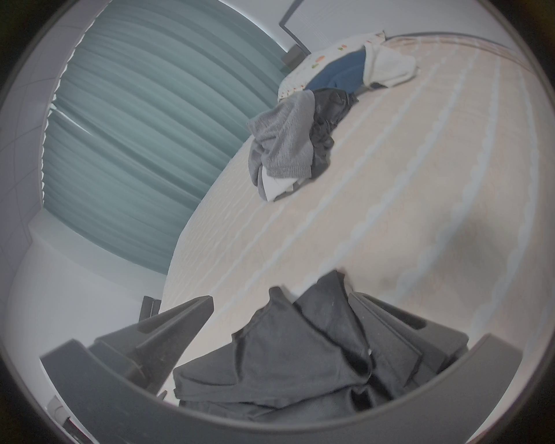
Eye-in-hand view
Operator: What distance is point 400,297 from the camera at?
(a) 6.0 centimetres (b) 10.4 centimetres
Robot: b
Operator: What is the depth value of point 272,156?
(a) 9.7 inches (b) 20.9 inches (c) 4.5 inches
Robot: a
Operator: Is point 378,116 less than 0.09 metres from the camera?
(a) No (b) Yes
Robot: a
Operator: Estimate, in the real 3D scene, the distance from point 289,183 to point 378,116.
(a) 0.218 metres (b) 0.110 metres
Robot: a
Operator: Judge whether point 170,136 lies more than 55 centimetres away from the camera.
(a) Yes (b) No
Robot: a
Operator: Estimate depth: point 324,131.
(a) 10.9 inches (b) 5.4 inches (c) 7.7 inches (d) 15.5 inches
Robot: a
